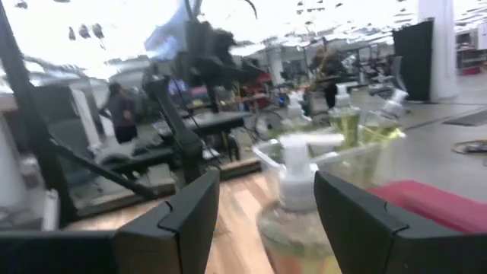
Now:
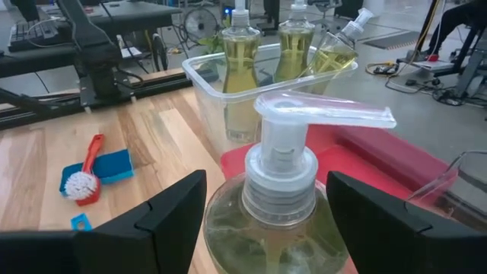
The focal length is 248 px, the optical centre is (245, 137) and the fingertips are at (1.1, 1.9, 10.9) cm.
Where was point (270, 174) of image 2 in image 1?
[290, 178]
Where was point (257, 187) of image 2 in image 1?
[285, 186]
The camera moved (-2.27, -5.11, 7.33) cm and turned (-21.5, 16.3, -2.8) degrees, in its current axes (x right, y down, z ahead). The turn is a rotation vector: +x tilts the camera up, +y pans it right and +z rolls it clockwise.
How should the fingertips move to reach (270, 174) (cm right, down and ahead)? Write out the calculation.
Same point in image 1: (290, 178)
Lens distortion: small
With the camera's turn undone = (290, 178) rotated by (21.5, -16.3, 2.8) degrees = (218, 84)
Shift in y = 84 - 174 = -90 px
Pixels from centre = 84 - 137 = -53 px
Depth = (focal length × move down - pixels from centre × move ahead) / shift = (248 × (-5.11) - (-53) × 7.33) / (-90) = (-1267.28 - (-388.49)) / (-90) = -878.79 / (-90) = 9.8 cm
Right of the camera = (x - centre x) × depth / focal length = (270 - 245) × 9.8 / 248 = 1.0 cm
Down from the camera = (y - centre y) × depth / focal length = (174 - 137) × 9.8 / 248 = 1.5 cm
From the fingertips = (right, down, depth) - fingertips = (1.0, 1.5, 9.8) - (1.1, 1.9, 10.9) = (-0.1, -0.4, -1.1) cm
Between the fingers? yes
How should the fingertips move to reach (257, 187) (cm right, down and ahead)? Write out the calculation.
Same point in image 1: (285, 186)
Lens distortion: small
With the camera's turn undone = (285, 186) rotated by (21.5, -16.3, 2.8) degrees = (213, 91)
Shift in y = 91 - 187 = -96 px
Pixels from centre = 91 - 137 = -46 px
Depth = (focal length × move down - pixels from centre × move ahead) / shift = (248 × (-5.11) - (-46) × 7.33) / (-96) = (-1267.28 - (-337.18)) / (-96) = -930.1 / (-96) = 9.7 cm
Right of the camera = (x - centre x) × depth / focal length = (257 - 245) × 9.7 / 248 = 0.5 cm
Down from the camera = (y - centre y) × depth / focal length = (187 - 137) × 9.7 / 248 = 2.0 cm
From the fingertips = (right, down, depth) - fingertips = (0.5, 2.0, 9.7) - (1.1, 1.9, 10.9) = (-0.6, 0.1, -1.2) cm
Between the fingers? yes
